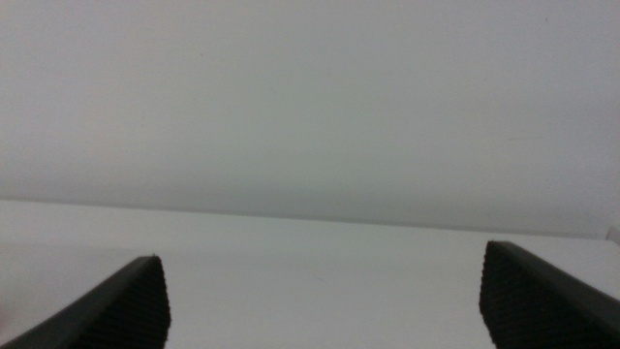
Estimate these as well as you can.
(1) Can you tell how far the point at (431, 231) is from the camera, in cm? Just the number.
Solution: 61.4
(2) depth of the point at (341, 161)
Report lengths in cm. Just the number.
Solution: 64.3
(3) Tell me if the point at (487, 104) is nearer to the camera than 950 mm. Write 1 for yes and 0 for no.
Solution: 1
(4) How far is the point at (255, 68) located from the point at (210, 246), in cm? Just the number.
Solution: 24.4
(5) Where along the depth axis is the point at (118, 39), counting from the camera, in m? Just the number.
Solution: 0.583
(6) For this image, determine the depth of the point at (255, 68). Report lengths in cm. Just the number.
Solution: 59.4
